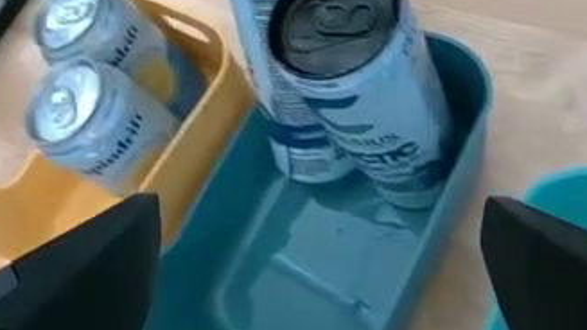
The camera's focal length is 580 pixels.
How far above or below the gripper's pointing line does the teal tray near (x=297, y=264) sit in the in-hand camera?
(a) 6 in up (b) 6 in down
(b)

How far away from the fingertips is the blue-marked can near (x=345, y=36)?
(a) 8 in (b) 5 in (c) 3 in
(b)

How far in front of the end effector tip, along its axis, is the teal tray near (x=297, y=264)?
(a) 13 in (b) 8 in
(b)

